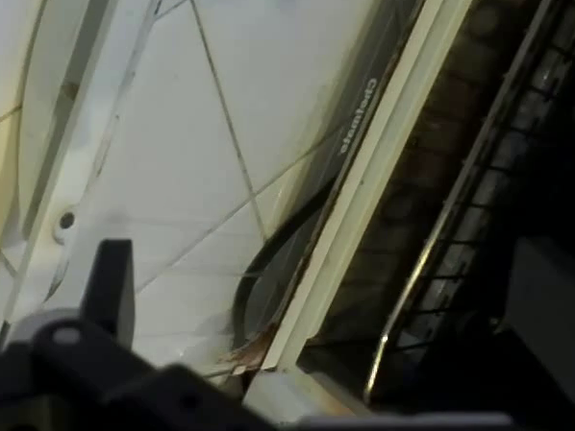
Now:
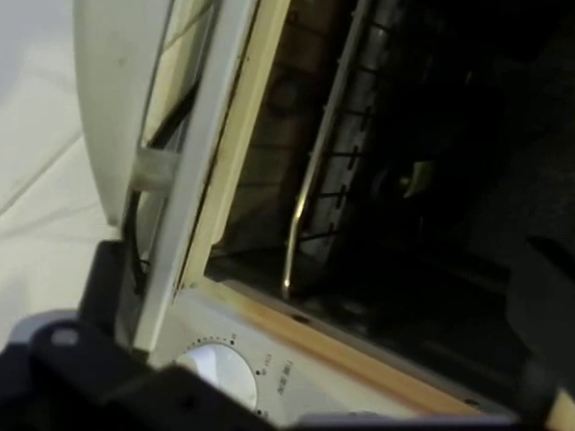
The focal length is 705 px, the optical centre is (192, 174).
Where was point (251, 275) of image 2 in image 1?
[340, 370]
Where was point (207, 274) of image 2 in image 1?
[299, 363]
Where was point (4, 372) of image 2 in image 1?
on the gripper
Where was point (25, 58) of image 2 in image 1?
[163, 176]
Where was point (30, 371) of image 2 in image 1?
on the gripper
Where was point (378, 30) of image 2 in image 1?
[500, 157]
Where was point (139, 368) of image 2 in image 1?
on the gripper
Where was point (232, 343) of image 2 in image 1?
out of view
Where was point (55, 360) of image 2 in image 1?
on the gripper
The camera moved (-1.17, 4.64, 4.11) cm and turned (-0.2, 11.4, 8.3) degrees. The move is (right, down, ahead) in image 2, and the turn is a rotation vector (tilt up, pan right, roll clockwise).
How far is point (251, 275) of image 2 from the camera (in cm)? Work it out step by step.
In image 1: (340, 370)
Lens distortion: small
With the camera's turn undone = (340, 370) rotated by (0.2, -11.4, -8.3) degrees = (224, 350)
Shift in y = 350 - 275 = 75 px
Pixels from centre = 350 - 174 = 176 px
Depth = (focal length * move down - pixels from centre * move ahead) / shift = (705 * 4.64 - 176 * 4.11) / 75 = (3271.2 - 723.36) / 75 = 2547.84 / 75 = 34.0 cm
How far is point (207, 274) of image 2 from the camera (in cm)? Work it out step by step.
In image 1: (299, 363)
Lens distortion: small
With the camera's turn undone = (299, 363) rotated by (0.2, -11.4, -8.3) degrees = (184, 351)
Shift in y = 351 - 274 = 77 px
Pixels from centre = 351 - 174 = 177 px
Depth = (focal length * move down - pixels from centre * move ahead) / shift = (705 * 4.64 - 177 * 4.11) / 77 = (3271.2 - 727.47) / 77 = 2543.73 / 77 = 33.0 cm
